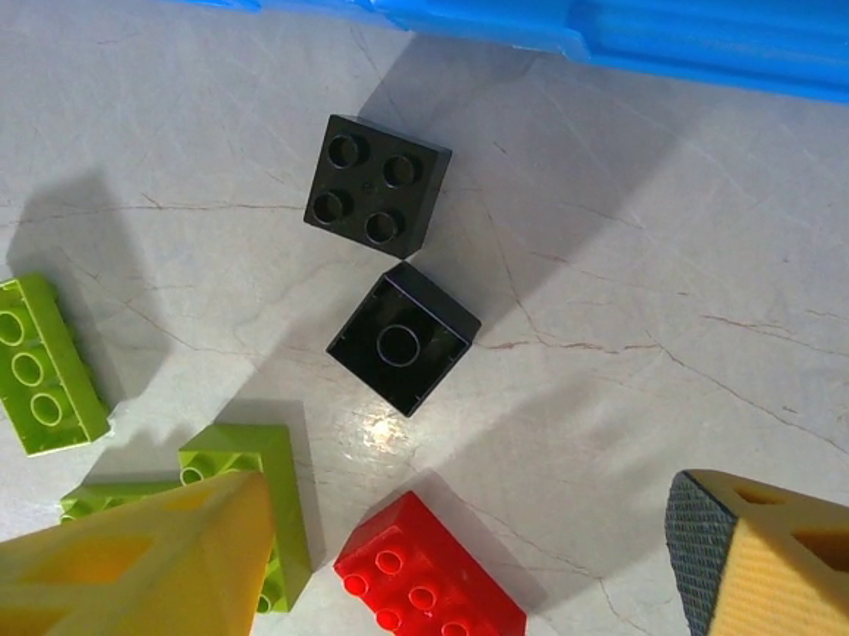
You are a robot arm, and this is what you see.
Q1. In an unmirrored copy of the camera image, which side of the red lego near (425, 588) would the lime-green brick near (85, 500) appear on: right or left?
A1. left

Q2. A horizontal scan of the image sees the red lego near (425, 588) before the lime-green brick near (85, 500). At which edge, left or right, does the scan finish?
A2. left

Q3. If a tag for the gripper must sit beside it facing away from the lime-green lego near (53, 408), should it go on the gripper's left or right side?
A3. right

